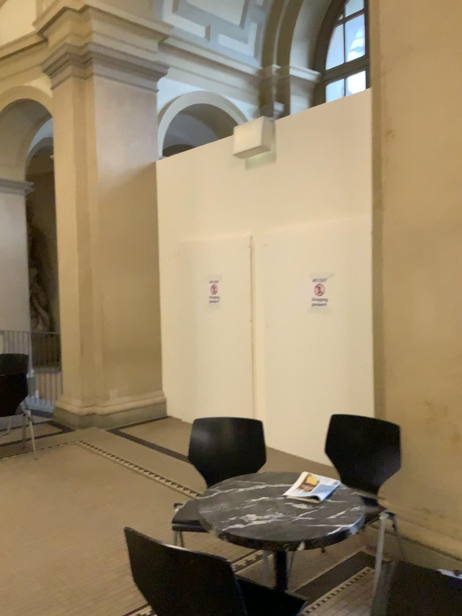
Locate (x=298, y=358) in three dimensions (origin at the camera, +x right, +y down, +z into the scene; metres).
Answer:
(0.60, 0.48, 4.69)

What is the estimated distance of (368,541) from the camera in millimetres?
3051

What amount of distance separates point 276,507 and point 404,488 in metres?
1.30

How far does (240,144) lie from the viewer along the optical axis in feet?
16.3

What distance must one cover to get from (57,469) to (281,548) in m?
3.17

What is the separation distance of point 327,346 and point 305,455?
3.32 feet

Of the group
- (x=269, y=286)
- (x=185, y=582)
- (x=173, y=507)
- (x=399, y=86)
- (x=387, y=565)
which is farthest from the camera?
(x=269, y=286)

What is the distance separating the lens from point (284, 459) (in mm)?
4566

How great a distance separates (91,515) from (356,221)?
9.77 ft

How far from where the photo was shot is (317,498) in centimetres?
203

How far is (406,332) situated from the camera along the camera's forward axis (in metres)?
2.87

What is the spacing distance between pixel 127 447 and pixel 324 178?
10.1 feet

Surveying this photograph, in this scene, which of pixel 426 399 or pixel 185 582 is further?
pixel 426 399

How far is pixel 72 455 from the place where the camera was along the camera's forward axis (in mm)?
4754

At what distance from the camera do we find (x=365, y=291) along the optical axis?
4176 mm

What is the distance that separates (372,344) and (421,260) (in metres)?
0.58

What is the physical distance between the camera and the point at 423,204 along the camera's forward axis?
9.07 ft

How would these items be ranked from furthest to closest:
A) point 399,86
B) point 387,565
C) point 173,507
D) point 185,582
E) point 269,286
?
point 269,286 > point 173,507 > point 399,86 > point 387,565 > point 185,582

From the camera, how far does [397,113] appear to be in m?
2.85

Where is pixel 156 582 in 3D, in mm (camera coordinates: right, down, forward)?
(-235, 858, 1601)

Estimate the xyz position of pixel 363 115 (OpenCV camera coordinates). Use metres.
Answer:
(1.05, -1.53, 4.12)

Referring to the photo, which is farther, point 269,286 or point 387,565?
point 269,286

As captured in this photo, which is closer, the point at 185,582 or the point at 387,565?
the point at 185,582
